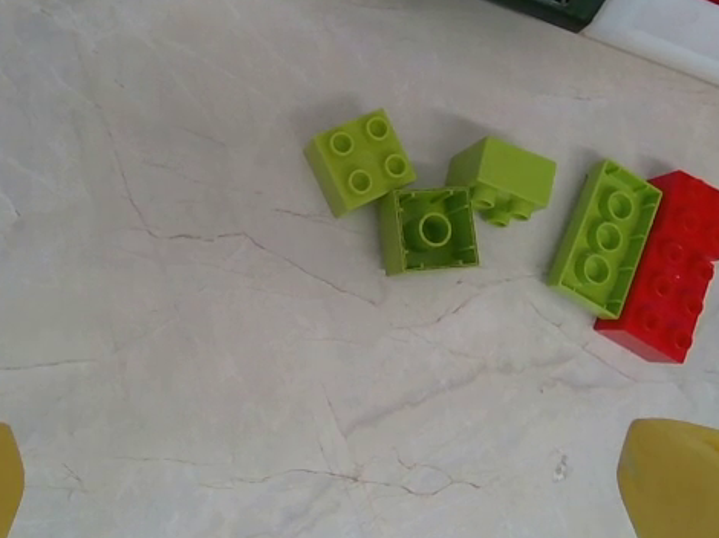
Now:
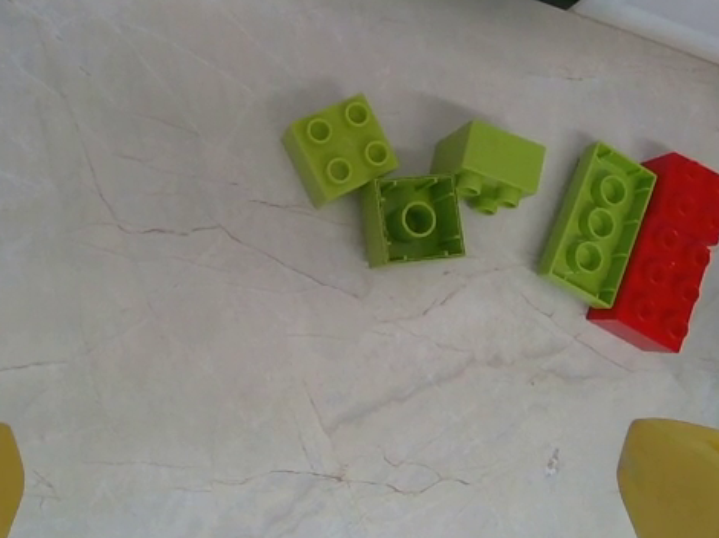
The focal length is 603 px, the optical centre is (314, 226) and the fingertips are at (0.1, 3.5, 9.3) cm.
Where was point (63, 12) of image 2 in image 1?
[99, 27]
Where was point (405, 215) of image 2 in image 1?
[422, 225]
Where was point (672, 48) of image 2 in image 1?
[677, 71]
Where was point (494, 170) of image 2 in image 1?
[507, 184]
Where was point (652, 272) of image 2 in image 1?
[658, 285]
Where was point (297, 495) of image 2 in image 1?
[314, 494]
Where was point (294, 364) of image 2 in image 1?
[313, 367]
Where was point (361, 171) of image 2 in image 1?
[381, 183]
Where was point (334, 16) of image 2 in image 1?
[355, 35]
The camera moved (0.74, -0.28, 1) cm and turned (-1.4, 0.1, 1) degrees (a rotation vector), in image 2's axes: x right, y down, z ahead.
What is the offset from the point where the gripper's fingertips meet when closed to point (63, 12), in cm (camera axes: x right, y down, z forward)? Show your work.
Same point in image 1: (99, 27)
Lens distortion: small
Corrected for the turn = (99, 27) rotated by (1.4, -0.1, -1) degrees = (92, 14)
Disparity in x = 92 - 63 = 29 px
Pixels from centre = 92 - 314 = -222 px
Depth = (focal length · move right - pixels from centre · move ahead) / disparity = (603 · 0.74 - (-222) · 1) / 29 = (446.22 - (-222)) / 29 = 668.22 / 29 = 23.0 cm
Right of the camera = (x - centre x) · depth / focal length = (63 - 314) · 23.0 / 603 = -9.6 cm
Down from the camera = (y - centre y) · depth / focal length = (12 - 226) · 23.0 / 603 = -8.2 cm
Offset = (right, down, depth) - fingertips = (-9.6, -8.2, 23.0) - (0.1, 3.5, 9.3) = (-9.7, -11.7, 13.7) cm
Between the fingers? no
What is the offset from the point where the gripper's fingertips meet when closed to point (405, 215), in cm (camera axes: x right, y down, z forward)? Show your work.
Same point in image 1: (422, 225)
Lens distortion: small
Corrected for the turn = (422, 225) rotated by (1.4, -0.1, -1) degrees = (421, 208)
Disparity in x = 421 - 405 = 16 px
Pixels from centre = 421 - 314 = 107 px
Depth = (focal length · move right - pixels from centre · move ahead) / disparity = (603 · 0.74 - 107 · 1) / 16 = (446.22 - 107) / 16 = 339.22 / 16 = 21.2 cm
Right of the camera = (x - centre x) · depth / focal length = (405 - 314) · 21.2 / 603 = 3.2 cm
Down from the camera = (y - centre y) · depth / focal length = (215 - 226) · 21.2 / 603 = -0.4 cm
Offset = (right, down, depth) - fingertips = (3.2, -0.4, 21.2) - (0.1, 3.5, 9.3) = (3.1, -3.9, 11.9) cm
Between the fingers? no
